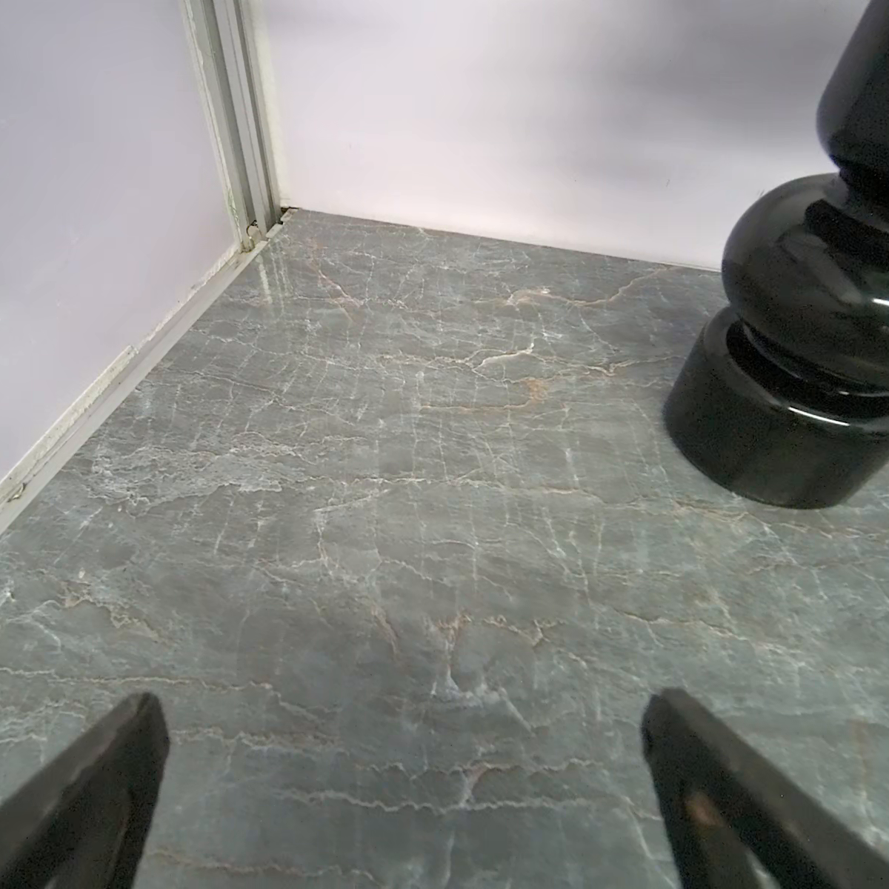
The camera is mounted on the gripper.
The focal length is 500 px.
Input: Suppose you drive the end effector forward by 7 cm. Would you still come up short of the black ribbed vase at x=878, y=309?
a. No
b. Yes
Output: b
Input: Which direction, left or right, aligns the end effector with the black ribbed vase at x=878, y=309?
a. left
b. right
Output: b
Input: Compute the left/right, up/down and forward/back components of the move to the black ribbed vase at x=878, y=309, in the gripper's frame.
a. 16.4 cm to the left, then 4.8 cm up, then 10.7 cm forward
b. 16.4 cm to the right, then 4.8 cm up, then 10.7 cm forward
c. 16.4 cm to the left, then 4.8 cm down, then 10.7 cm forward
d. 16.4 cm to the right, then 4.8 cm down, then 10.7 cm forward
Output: b
